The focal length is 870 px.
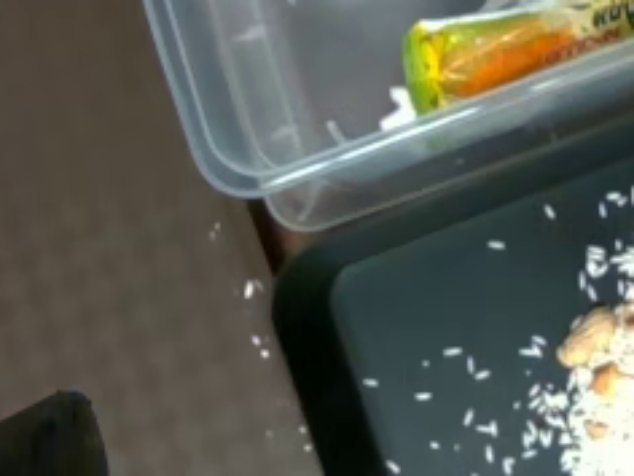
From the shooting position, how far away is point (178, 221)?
39.7 centimetres

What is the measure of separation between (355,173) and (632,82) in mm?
111

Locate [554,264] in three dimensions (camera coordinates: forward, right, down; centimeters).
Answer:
(34.1, 9.5, 1.1)

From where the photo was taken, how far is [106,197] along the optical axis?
1.341 ft

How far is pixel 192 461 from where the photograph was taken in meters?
0.39

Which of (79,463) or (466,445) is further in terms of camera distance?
(466,445)

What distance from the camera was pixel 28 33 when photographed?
0.42 meters

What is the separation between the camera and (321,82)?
1.239 feet

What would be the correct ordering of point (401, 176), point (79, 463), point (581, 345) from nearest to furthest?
point (79, 463) → point (581, 345) → point (401, 176)

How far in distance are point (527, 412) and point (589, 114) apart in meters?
0.12

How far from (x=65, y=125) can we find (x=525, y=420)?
23.8 cm

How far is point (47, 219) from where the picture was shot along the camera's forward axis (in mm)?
418

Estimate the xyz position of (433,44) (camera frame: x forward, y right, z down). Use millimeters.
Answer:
(320, 43, -72)

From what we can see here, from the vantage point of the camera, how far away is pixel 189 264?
39.4cm

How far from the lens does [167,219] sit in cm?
39.8

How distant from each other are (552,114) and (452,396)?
0.391ft

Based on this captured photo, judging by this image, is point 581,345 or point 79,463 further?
point 581,345

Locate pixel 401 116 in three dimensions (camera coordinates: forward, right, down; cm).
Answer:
(36.1, 3.5, -5.0)

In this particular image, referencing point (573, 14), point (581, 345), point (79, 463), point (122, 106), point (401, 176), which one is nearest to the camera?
point (79, 463)

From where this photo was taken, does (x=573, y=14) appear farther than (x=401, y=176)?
No

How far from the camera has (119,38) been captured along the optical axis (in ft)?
1.34

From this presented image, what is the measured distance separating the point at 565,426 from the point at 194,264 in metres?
0.17

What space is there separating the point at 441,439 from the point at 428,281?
2.47 inches
